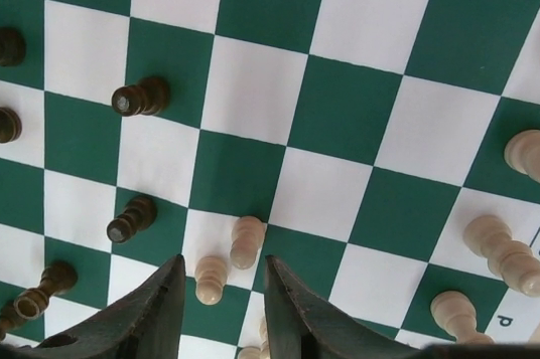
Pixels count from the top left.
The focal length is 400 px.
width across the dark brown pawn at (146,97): 1.3 cm
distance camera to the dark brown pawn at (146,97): 15.1 cm
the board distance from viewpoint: 15.6 cm
